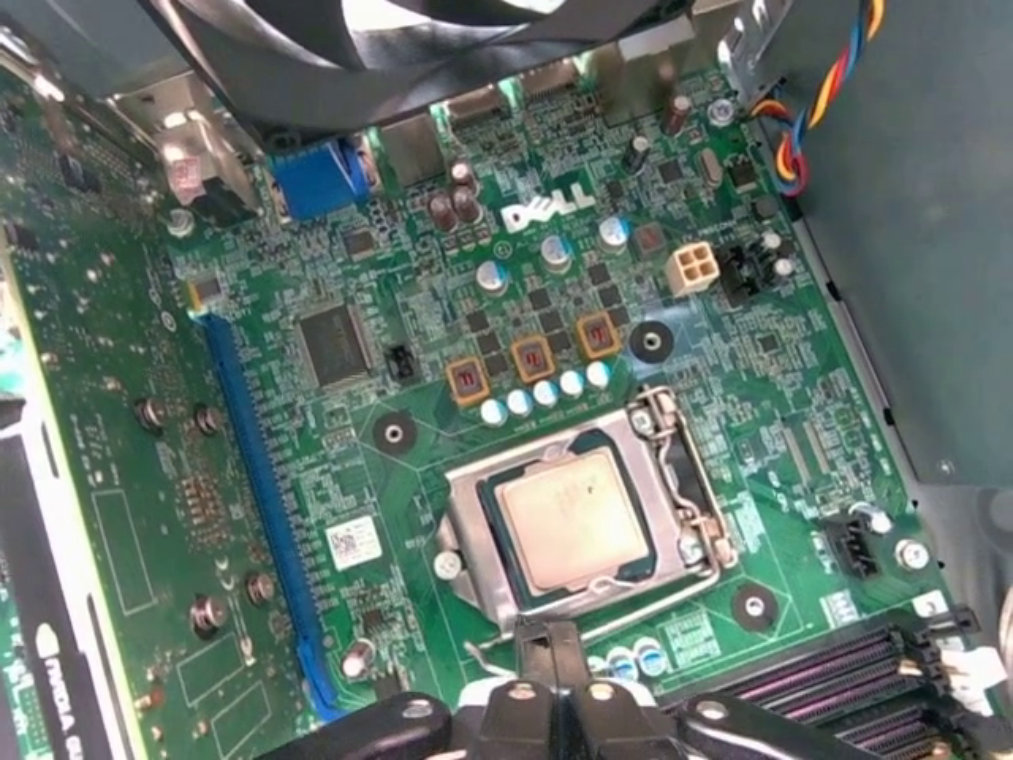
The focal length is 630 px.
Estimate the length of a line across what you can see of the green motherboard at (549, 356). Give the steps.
True span: about 18.1 cm
Opposite edges: (59, 430), (829, 314)
Span in the image = sqrt((829 - 59)^2 + (430 - 314)^2) = 779 px
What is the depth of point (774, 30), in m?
0.166
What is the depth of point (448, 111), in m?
0.177
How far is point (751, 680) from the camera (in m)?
0.157
